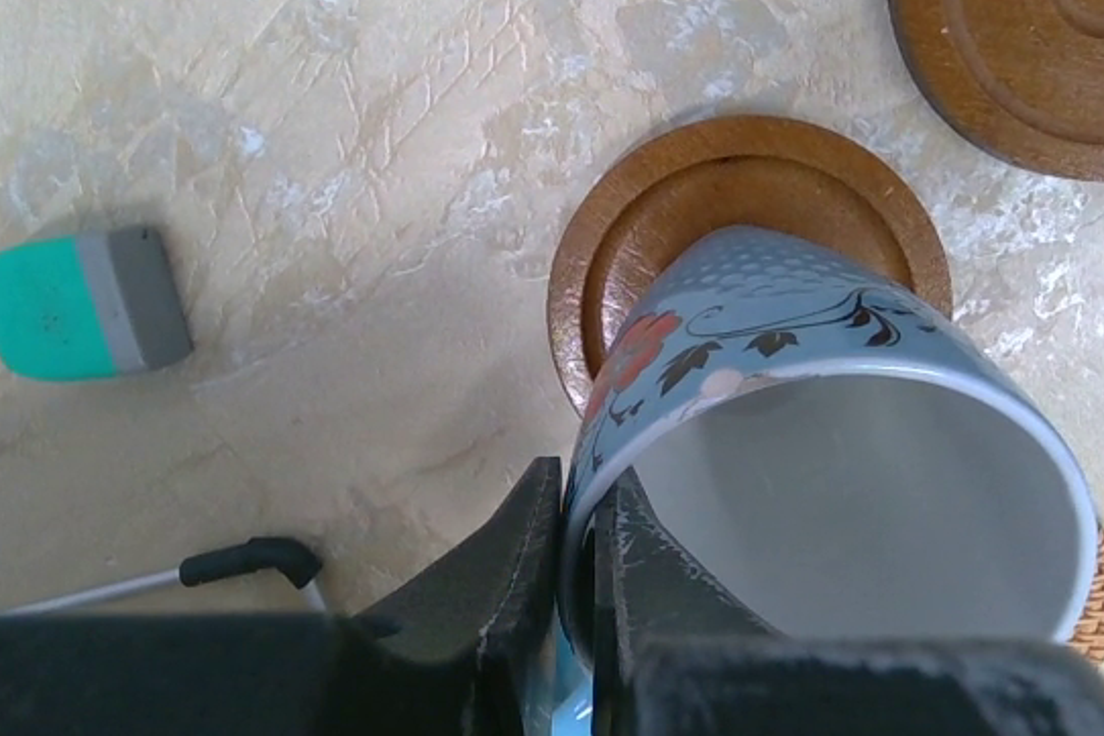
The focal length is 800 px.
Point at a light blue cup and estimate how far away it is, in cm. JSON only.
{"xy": [813, 429], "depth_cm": 19.5}
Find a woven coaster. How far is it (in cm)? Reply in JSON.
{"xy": [1102, 612], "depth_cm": 23.4}
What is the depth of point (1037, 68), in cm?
19.4
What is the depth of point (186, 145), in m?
0.234
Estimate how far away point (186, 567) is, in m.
0.268
